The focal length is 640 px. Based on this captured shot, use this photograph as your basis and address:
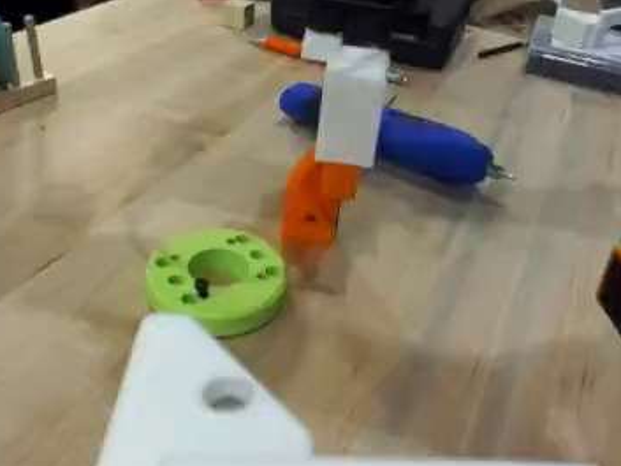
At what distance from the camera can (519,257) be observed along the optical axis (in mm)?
484

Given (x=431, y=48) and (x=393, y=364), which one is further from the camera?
(x=431, y=48)

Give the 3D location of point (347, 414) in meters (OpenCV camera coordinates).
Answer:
(0.020, 0.099, 0.348)

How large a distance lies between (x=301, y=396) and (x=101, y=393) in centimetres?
10.8

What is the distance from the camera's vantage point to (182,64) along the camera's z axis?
711 mm

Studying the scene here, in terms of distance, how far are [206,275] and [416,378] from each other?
0.148 metres

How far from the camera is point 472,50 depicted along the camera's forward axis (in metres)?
0.859

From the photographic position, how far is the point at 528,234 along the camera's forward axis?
512 millimetres

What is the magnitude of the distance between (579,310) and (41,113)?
0.482 metres

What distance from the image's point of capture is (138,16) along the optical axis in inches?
32.19

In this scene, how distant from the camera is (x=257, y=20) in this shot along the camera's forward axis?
0.862 meters

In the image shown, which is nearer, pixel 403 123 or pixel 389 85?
pixel 403 123

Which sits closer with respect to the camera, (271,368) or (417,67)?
(271,368)

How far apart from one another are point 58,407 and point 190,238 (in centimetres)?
13.8

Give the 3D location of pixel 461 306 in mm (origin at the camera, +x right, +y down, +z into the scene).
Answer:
(102, 50, 431)

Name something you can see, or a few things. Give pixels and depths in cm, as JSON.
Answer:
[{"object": "blue screwdriver", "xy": [412, 138], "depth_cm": 54.6}, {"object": "bare white holder", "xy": [219, 424], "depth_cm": 12.4}]

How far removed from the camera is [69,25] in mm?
769

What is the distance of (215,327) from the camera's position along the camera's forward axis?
1.214ft
